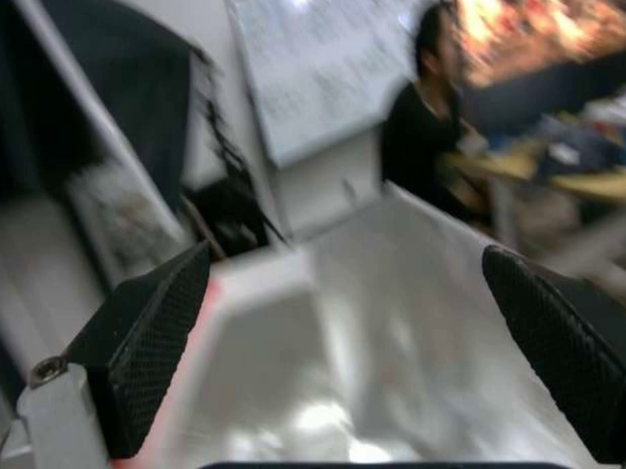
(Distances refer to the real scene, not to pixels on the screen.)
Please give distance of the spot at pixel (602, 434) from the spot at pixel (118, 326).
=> 4.4 inches
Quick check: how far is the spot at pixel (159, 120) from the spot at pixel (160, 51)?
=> 7.1 inches
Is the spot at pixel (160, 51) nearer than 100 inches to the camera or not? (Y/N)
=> Y
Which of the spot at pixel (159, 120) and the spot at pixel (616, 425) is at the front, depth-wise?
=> the spot at pixel (616, 425)
